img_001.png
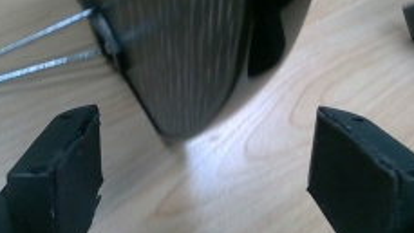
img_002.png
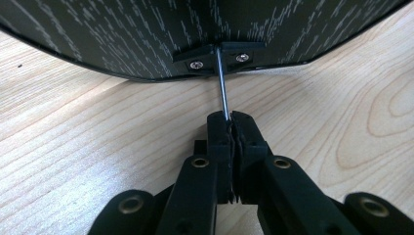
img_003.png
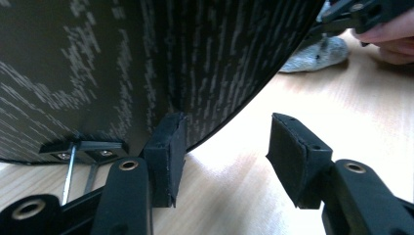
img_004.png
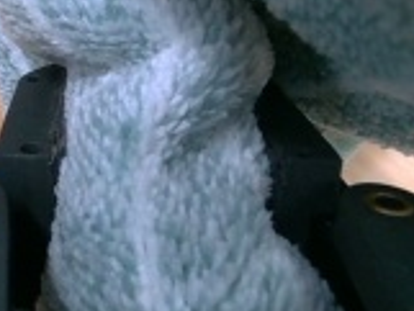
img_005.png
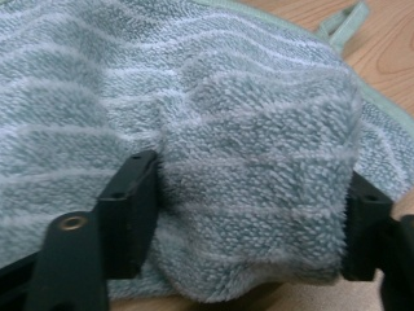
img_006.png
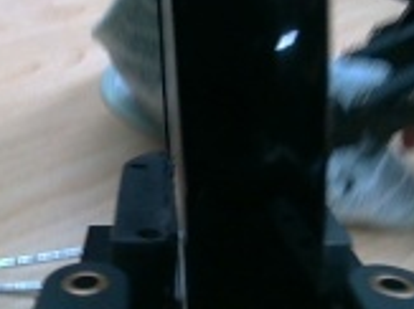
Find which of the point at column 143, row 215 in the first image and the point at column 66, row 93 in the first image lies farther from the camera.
the point at column 66, row 93 in the first image

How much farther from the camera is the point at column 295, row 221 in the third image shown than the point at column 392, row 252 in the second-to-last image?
5.7 cm

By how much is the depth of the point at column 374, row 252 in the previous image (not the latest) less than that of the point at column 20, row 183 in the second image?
3.2 cm

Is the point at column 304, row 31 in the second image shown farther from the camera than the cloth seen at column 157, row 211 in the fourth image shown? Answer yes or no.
yes

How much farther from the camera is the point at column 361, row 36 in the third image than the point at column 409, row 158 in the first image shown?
10.0 cm

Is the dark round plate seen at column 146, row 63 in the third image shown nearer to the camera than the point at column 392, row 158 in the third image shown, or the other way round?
the dark round plate seen at column 146, row 63 in the third image shown

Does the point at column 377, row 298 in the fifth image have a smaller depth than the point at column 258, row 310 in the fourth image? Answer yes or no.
no

